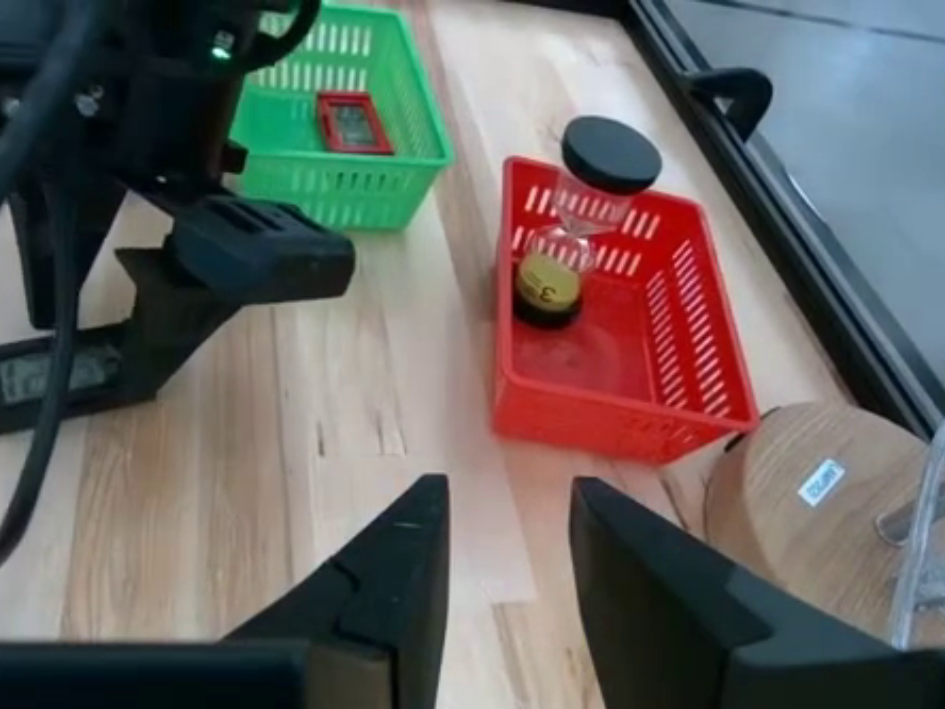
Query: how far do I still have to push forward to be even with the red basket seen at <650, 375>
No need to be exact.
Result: about 25 centimeters
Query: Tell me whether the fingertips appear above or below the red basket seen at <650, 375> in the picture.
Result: below
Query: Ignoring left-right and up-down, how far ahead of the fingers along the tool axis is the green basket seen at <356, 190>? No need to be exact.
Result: about 27 centimeters
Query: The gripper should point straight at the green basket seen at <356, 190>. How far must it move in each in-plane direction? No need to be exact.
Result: left: 6 centimeters and up: 3 centimeters
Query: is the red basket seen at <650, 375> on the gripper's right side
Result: yep
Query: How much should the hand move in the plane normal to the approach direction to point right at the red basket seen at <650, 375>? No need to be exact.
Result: right: 10 centimeters and down: 7 centimeters
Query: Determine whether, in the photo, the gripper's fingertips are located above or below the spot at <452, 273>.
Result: below
